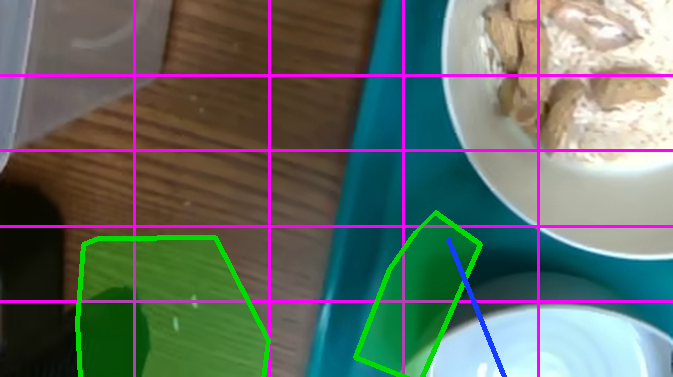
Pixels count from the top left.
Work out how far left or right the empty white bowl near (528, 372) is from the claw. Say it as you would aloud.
two inches to the right
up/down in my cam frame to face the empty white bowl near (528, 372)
down
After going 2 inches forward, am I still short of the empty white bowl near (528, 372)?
yes
